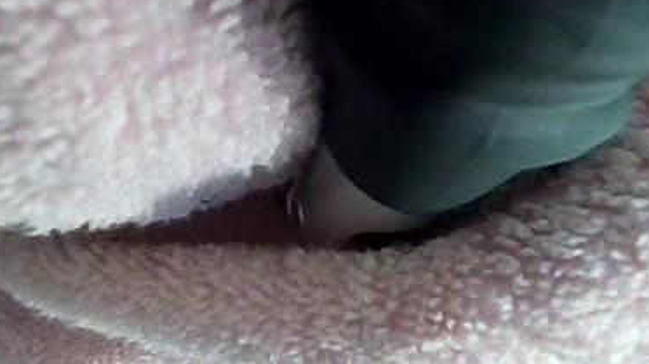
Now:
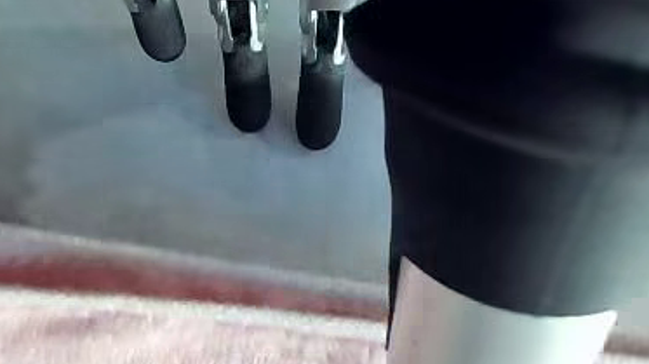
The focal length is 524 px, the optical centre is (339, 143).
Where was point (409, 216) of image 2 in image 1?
on the gripper
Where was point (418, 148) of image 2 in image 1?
on the gripper
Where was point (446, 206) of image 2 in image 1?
on the gripper
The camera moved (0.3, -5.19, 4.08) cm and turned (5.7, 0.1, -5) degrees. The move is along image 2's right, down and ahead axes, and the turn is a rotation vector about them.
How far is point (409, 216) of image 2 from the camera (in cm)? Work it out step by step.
Same point in image 1: it moves with the camera, so can't triangulate
Depth by eye ≈ 6.6 cm
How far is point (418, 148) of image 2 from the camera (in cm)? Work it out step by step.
Same point in image 1: it moves with the camera, so can't triangulate
Depth by eye ≈ 6.0 cm
